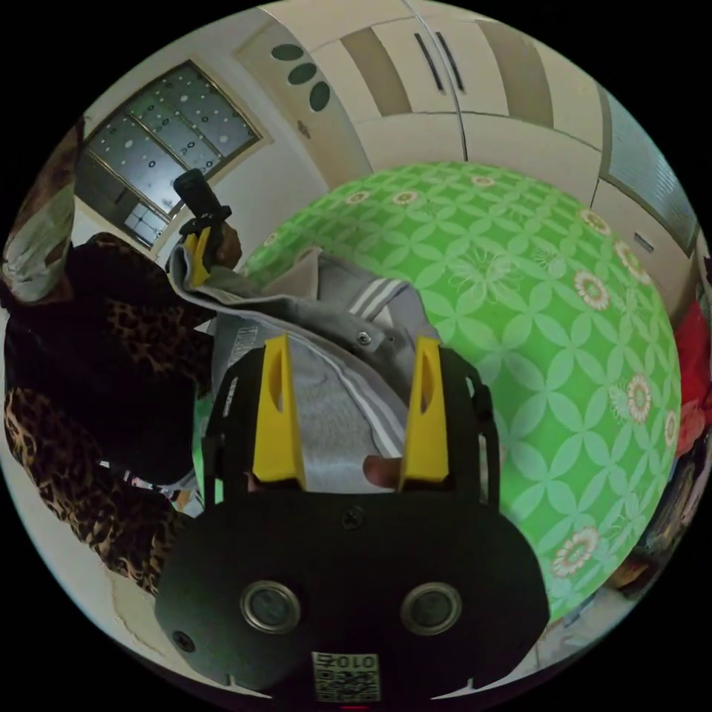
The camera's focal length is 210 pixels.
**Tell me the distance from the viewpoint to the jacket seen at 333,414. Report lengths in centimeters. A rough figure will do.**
23

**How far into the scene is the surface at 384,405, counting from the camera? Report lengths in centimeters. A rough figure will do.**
20

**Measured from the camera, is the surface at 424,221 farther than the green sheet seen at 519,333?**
Yep.

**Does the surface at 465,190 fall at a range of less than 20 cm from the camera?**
Nope.

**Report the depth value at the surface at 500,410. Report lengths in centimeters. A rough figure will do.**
19

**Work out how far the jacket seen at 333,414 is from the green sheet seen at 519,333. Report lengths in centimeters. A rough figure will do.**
24

